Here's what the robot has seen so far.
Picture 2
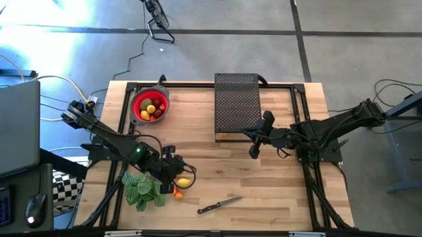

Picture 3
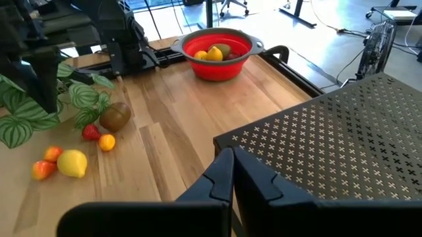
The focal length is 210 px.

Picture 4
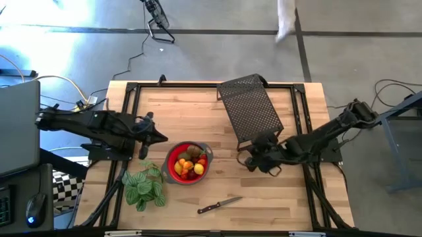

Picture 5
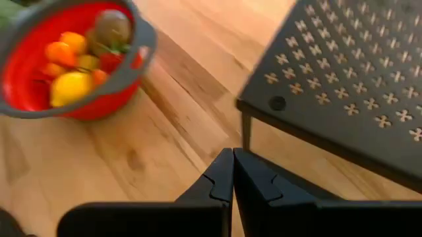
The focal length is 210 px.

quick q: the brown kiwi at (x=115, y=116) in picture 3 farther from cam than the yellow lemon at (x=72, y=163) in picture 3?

yes

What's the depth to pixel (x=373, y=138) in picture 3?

approximately 25.9cm

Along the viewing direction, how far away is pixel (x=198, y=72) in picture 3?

approximately 56.9cm

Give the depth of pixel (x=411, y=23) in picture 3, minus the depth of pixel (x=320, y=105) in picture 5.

262.8cm

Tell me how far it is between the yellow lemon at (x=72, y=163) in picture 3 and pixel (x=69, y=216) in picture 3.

approximately 40.6cm

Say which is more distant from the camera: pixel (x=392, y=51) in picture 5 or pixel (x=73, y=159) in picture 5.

pixel (x=73, y=159) in picture 5

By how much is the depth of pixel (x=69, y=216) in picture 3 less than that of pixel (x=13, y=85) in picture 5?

23.9cm

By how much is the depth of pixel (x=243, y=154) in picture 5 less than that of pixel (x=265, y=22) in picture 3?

316.1cm

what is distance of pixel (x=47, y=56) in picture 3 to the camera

approximately 27.5cm

